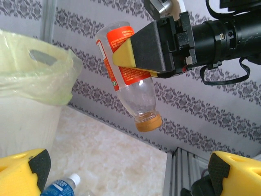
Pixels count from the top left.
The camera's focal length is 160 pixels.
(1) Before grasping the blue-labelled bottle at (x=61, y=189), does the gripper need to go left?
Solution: Yes.
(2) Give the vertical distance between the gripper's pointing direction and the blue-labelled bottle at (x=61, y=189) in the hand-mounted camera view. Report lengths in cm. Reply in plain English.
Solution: I'd say 24.6 cm down.
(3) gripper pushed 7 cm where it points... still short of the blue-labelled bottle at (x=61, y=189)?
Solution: Yes.
